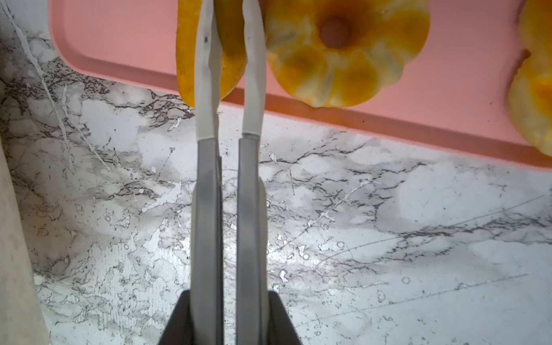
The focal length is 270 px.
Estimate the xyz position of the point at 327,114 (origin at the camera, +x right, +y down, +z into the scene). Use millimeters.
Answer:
(34, -39, 194)

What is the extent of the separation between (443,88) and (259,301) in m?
0.18

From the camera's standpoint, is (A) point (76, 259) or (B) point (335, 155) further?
(A) point (76, 259)

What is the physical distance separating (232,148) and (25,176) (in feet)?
0.71

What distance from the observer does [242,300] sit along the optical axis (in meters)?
0.07

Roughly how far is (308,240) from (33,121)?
0.883ft

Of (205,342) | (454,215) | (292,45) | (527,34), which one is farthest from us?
(454,215)

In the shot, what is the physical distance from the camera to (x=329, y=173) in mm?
211

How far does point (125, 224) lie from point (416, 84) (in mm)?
257

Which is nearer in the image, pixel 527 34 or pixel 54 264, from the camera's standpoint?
pixel 527 34

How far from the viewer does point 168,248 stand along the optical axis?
0.24 m

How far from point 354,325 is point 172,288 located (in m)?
0.16

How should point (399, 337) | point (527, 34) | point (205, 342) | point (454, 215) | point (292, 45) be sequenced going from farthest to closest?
point (399, 337) > point (454, 215) > point (527, 34) > point (292, 45) > point (205, 342)

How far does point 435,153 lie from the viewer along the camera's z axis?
0.666 feet

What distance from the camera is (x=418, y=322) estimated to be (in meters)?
0.24

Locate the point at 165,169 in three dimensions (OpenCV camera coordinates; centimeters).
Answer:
(-9.6, -0.3, 22.0)

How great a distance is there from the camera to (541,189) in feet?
0.68

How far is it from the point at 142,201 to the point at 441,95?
0.24 metres

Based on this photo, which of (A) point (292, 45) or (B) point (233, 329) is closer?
(B) point (233, 329)

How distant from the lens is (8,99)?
21.2cm

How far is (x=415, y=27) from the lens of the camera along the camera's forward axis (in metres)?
0.14

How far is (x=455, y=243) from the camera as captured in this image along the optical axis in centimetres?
21.9

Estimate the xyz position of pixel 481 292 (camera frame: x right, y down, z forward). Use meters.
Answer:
(0.146, 0.081, 0.228)
